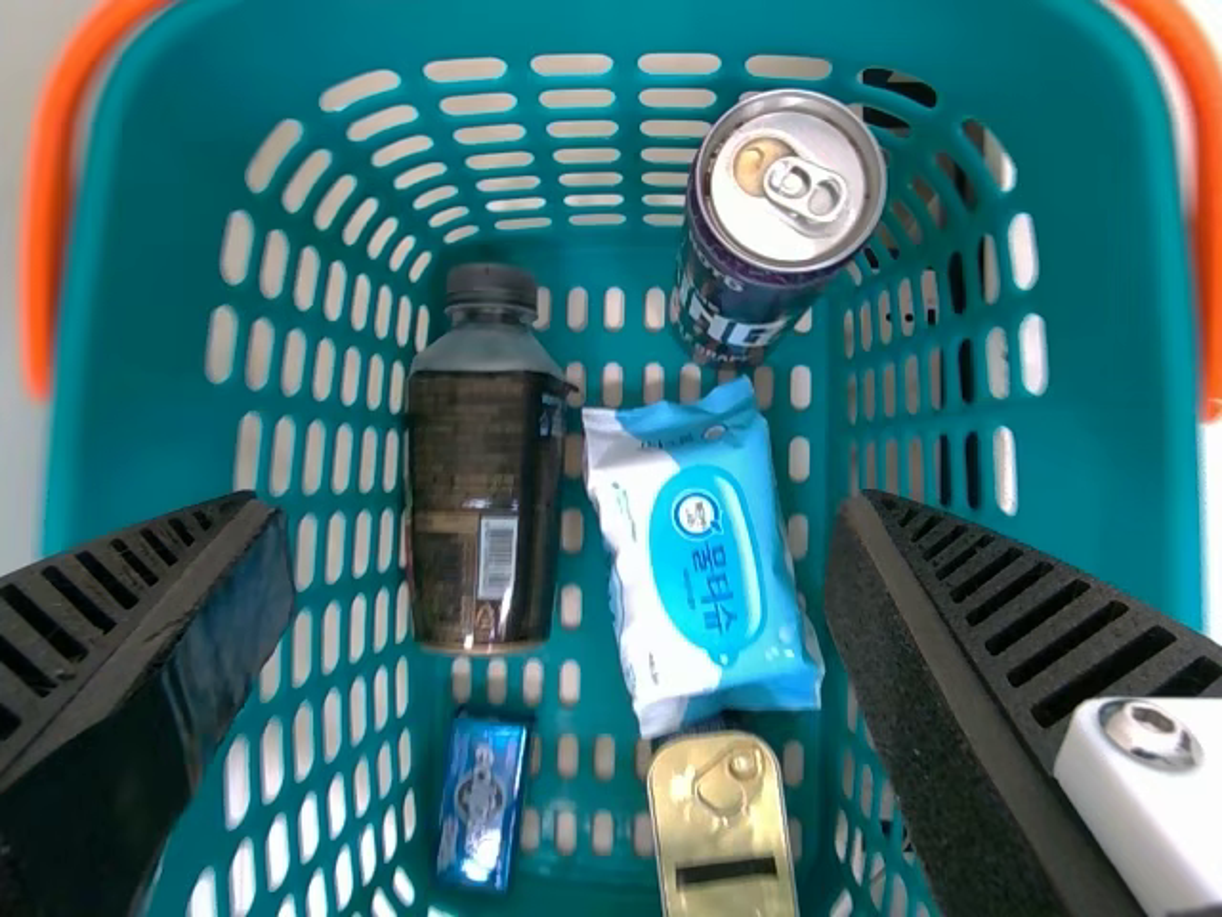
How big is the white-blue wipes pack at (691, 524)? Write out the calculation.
Real span ≈ 14.0 cm
Edges: (667, 401), (727, 708)
Span in pixels = √((727 - 667)² + (708 - 401)²) = 313 px
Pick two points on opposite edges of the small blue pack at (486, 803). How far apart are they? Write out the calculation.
Real span ≈ 3.6 cm
Edges: (441, 798), (519, 807)
Span in pixels = √((519 - 441)² + (807 - 798)²) = 79 px
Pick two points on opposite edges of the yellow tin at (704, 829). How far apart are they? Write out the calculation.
Real span ≈ 5.5 cm
Edges: (654, 835), (785, 820)
Span in pixels = √((785 - 654)² + (835 - 820)²) = 132 px
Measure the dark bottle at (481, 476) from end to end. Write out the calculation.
Real span ≈ 16.3 cm
Edges: (464, 651), (502, 264)
Span in pixels = √((502 - 464)² + (651 - 264)²) = 389 px
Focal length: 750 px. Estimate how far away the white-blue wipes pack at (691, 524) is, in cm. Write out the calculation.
Distance = focal length × real span / span in pixels = 750 × 14.0 / 313 = 33.5 cm
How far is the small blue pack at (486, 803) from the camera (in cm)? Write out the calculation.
Distance = focal length × real span / span in pixels = 750 × 3.6 / 79 = 34.2 cm
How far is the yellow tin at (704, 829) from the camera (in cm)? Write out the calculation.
Distance = focal length × real span / span in pixels = 750 × 5.5 / 132 = 31.2 cm
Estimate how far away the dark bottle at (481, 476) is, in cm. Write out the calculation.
Distance = focal length × real span / span in pixels = 750 × 16.3 / 389 = 31.4 cm
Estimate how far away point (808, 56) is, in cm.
22.4
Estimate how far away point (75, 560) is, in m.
0.09
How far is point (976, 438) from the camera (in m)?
0.24
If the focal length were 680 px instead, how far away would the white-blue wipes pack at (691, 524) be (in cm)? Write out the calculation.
Distance = focal length × real span / span in pixels = 680 × 14.0 / 313 = 30.4 cm
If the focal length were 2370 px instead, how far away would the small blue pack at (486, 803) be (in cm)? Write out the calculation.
Distance = focal length × real span / span in pixels = 2370 × 3.6 / 79 = 108.0 cm
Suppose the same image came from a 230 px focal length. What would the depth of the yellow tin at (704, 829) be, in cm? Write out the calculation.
Distance = focal length × real span / span in pixels = 230 × 5.5 / 132 = 9.6 cm
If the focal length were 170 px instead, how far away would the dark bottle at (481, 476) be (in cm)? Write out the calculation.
Distance = focal length × real span / span in pixels = 170 × 16.3 / 389 = 7.1 cm
